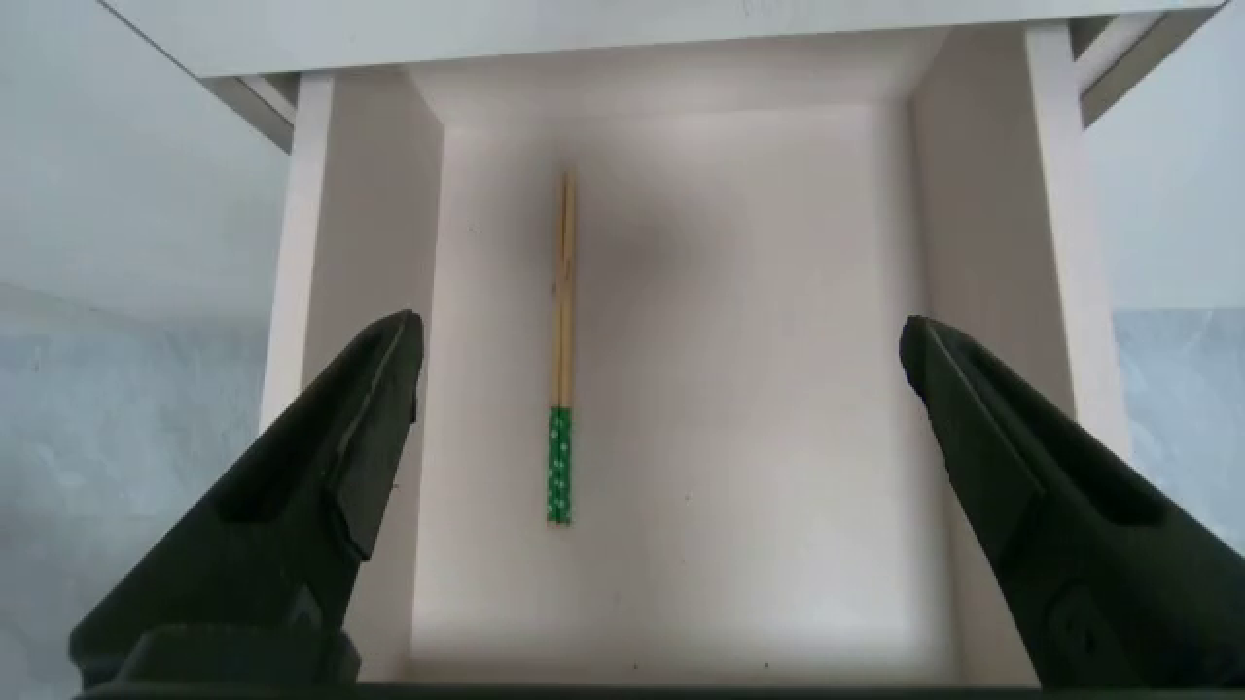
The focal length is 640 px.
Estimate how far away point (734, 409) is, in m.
0.393
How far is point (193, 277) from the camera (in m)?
0.514
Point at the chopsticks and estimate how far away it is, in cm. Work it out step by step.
Position in the image: (563, 350)
Opposite edges: (558, 524), (566, 172)
Span in the image = √((566 − 558)² + (524 − 172)²) = 352 px
Actual span ≈ 22.7 cm
Distance = focal length × actual span / span in the image = 640 × 22.7 / 352 = 41.3 cm
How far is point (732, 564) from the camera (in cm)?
38.0
